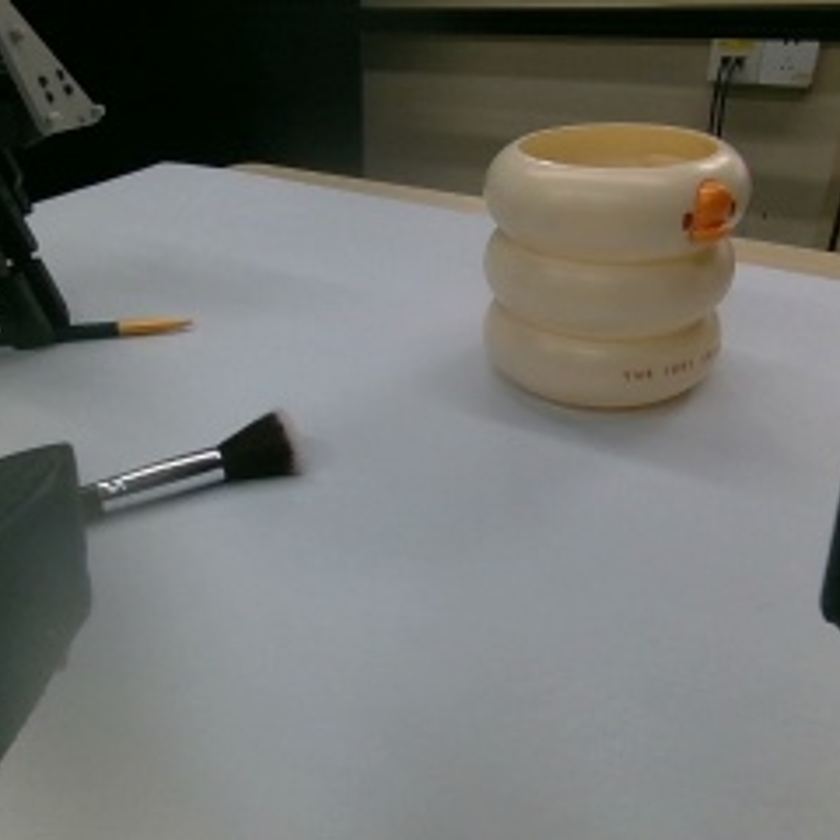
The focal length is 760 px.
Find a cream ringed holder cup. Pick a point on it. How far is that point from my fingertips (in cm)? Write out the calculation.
Where the fingertips would meet: at (444, 462), depth ≈ 11.2 cm
Cream ringed holder cup: at (617, 197), depth ≈ 27.0 cm
Forward = object depth − fingertip depth = 27.0 − 11.2 = 15.8 cm
Right of the fingertips ≈ 7.4 cm
Down from the fingertips ≈ -8.5 cm
Total distance = √(forward² + right² + down²) = √(15.8² + 7.4² + (-8.5)²) = 19.4 cm
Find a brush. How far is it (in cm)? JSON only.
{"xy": [253, 456], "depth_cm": 28.9}
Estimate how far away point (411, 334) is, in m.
0.393
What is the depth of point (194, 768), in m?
0.191
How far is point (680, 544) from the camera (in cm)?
24.9
